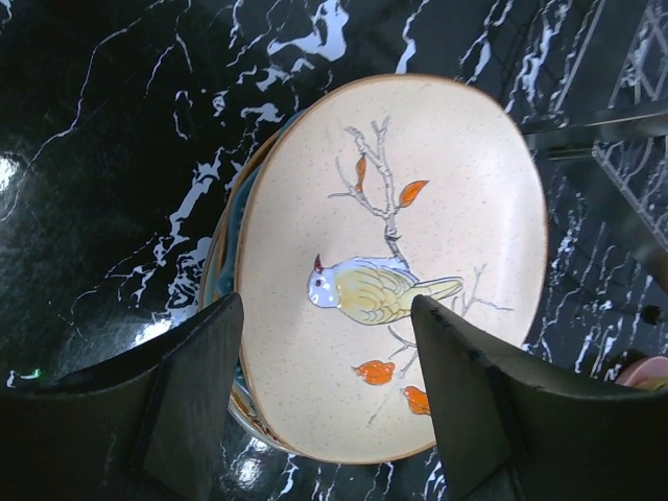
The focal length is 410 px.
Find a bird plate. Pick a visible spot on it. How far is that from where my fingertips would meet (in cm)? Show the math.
Where the fingertips would meet: pixel (330, 307), depth ≈ 14.9 cm
Bird plate: pixel (400, 192), depth ≈ 21.3 cm
Ahead = object depth - fingertip depth = 21.3 - 14.9 = 6.4 cm
Right of the fingertips ≈ 3.6 cm
Down from the fingertips ≈ -5.2 cm
Total distance = √(ahead² + right² + down²) = √(6.4² + 3.6² + (-5.2)²) = 9.0 cm
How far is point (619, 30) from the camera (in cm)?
38.3
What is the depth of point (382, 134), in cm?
19.5
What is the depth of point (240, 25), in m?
0.205
